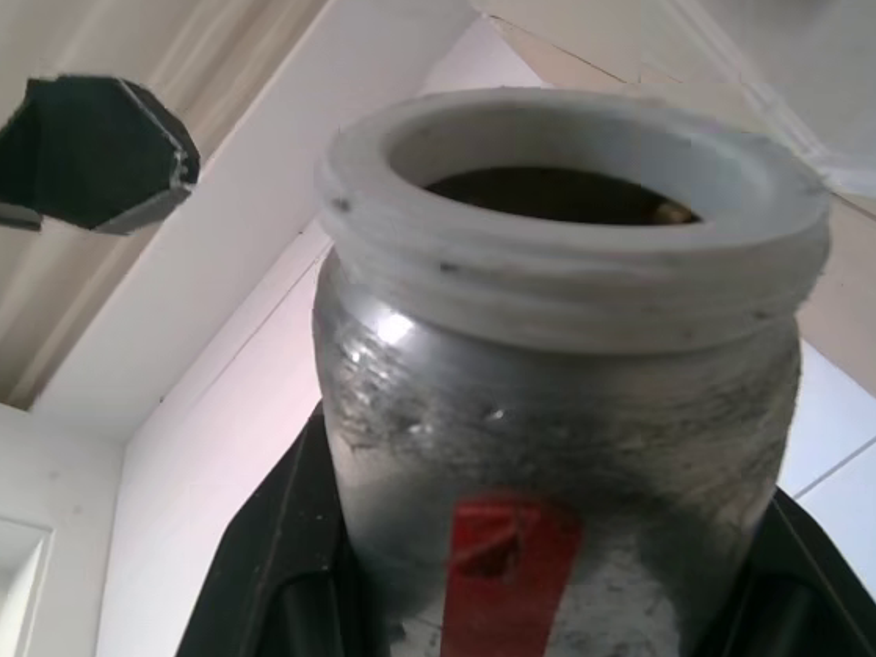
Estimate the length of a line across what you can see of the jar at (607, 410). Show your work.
True span ~ 4.4 cm
Edges: (322, 396), (790, 420)
Span in pixels = sqrt((790 - 322)**2 + (420 - 396)**2) = 469 px
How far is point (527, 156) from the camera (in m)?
0.06
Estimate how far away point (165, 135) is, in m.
0.13
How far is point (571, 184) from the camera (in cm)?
6.5
